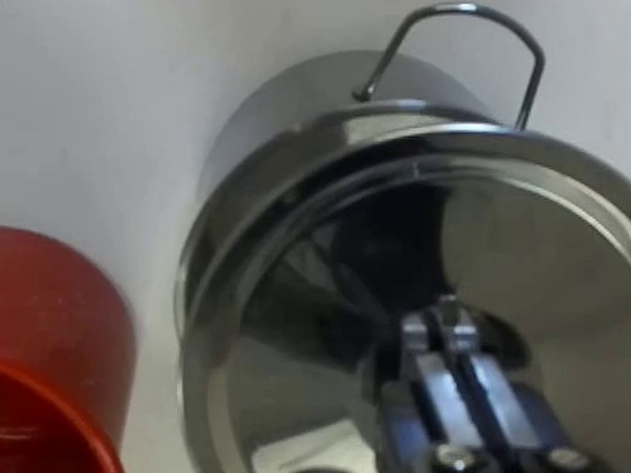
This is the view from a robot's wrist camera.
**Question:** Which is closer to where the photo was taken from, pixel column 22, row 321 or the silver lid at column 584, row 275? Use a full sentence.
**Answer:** Looking at pixel column 22, row 321 and the silver lid at column 584, row 275, the camera sits closer to the silver lid at column 584, row 275.

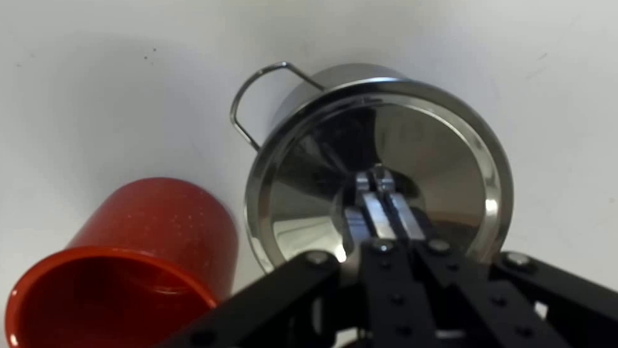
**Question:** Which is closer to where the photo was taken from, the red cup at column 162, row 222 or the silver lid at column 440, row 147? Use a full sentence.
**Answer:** Looking at the red cup at column 162, row 222 and the silver lid at column 440, row 147, the camera sits closer to the silver lid.

